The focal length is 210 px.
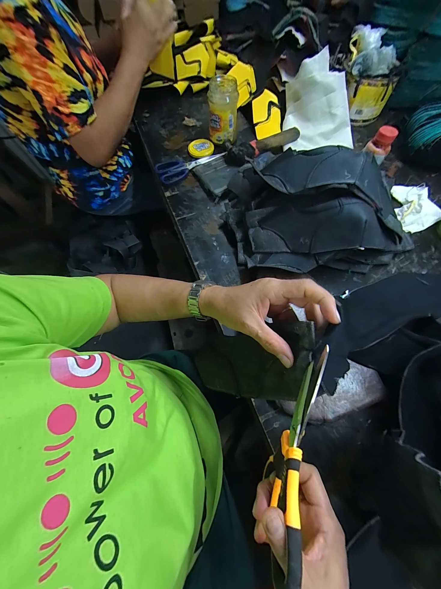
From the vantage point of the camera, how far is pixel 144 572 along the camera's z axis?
17.2cm

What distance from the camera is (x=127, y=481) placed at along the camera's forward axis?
0.652 feet

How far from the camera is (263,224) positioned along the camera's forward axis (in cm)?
41.6

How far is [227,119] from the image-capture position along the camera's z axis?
54.3 centimetres

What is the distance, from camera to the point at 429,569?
0.496 ft

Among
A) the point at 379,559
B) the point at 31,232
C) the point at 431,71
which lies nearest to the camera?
the point at 379,559

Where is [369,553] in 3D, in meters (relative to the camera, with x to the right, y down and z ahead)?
(0.176, 0.304, 0.250)

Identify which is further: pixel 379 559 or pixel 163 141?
pixel 163 141

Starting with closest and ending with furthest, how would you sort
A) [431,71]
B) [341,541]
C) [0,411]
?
1. [0,411]
2. [341,541]
3. [431,71]

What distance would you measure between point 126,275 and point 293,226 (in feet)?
1.01

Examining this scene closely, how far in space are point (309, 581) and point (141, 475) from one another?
0.519 ft

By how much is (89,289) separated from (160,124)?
671 millimetres

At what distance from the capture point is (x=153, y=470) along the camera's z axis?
0.23 meters

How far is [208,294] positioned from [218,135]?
53.2 cm

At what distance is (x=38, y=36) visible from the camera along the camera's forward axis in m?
0.42

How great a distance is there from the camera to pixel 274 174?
0.40m

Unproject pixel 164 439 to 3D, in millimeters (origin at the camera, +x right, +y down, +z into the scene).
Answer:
(-69, 179, 262)

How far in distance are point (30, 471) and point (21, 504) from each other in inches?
0.66

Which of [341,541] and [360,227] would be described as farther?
[360,227]

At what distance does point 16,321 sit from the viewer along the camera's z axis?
0.633 feet

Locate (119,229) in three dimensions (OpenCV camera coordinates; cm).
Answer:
(-36.7, -23.6, 77.3)

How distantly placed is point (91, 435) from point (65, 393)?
0.04 m
